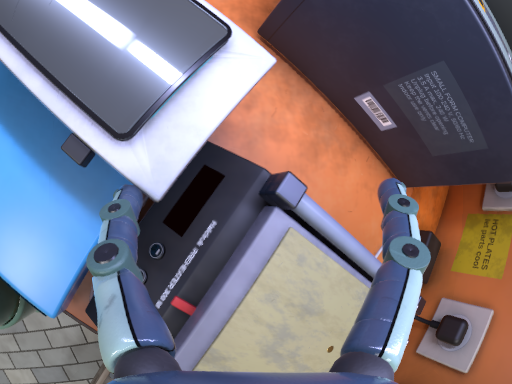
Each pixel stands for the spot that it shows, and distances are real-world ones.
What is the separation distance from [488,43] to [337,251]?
0.187 metres

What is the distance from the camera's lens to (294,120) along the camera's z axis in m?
0.260

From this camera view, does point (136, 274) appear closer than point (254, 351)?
Yes

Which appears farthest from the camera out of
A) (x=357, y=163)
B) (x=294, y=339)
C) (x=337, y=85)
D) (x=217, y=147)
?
(x=357, y=163)

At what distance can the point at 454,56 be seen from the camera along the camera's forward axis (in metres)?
0.136

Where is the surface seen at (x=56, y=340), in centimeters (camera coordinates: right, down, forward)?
(-90.6, 67.4, 81.8)

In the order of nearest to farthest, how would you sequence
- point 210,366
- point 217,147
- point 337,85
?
point 210,366, point 217,147, point 337,85

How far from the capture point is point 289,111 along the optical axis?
0.846 feet

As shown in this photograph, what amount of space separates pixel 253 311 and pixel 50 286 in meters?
0.117

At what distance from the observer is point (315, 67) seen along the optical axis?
0.783 ft

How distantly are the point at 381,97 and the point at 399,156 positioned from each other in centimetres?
8.6

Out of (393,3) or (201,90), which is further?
(393,3)

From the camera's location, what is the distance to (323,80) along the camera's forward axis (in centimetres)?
24.8

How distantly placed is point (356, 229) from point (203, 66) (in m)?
0.252

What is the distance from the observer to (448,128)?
0.193 meters

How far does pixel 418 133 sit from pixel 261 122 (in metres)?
0.159

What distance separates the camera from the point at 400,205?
0.238 feet

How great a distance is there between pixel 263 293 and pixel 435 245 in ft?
1.025

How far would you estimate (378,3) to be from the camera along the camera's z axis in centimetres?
14.1

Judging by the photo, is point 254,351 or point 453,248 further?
point 453,248

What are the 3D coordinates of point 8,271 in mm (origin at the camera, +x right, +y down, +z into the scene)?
(-143, 46, 99)

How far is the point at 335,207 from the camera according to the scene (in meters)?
0.276

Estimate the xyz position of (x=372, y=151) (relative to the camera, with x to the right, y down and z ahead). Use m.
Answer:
(0.145, -0.050, 0.303)
